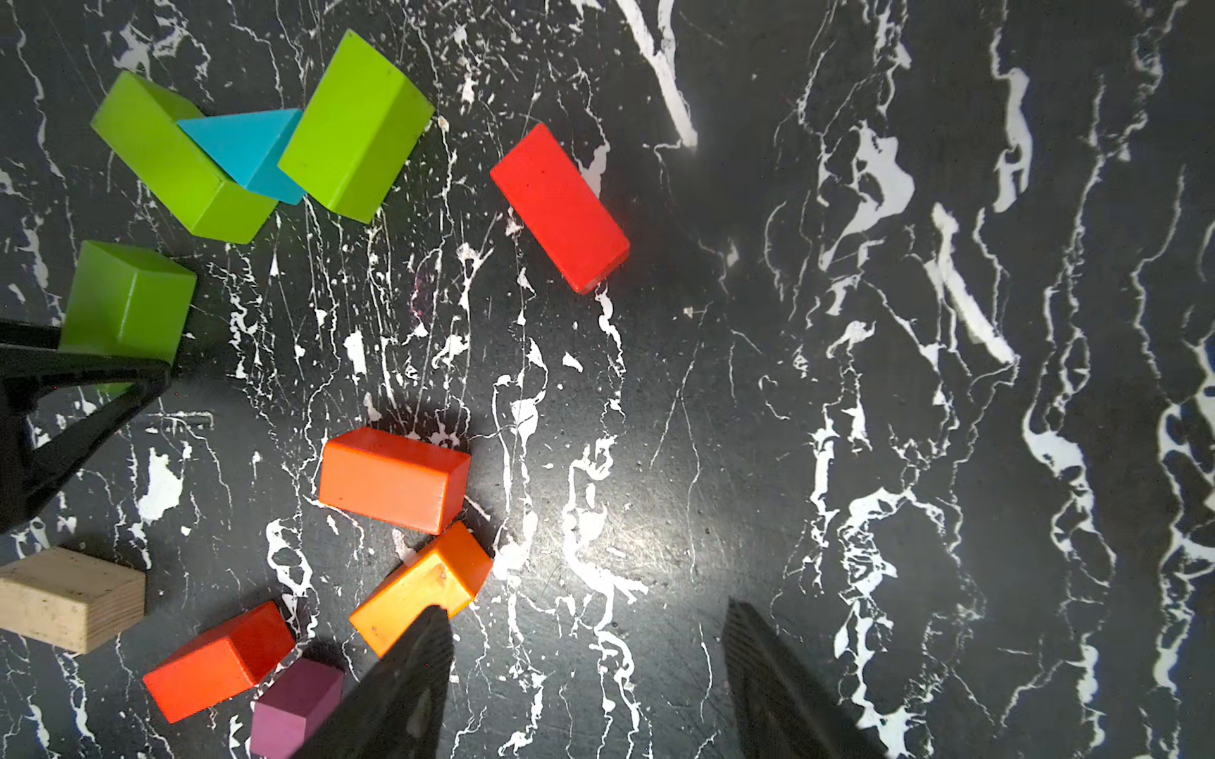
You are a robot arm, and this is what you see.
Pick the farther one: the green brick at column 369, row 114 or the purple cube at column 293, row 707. purple cube
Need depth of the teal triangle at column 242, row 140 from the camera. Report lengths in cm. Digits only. 18.0
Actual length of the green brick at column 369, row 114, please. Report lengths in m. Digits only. 0.059
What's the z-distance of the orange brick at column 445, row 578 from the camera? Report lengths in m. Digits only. 0.198
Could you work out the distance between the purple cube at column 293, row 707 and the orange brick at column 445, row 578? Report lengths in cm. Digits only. 11.5
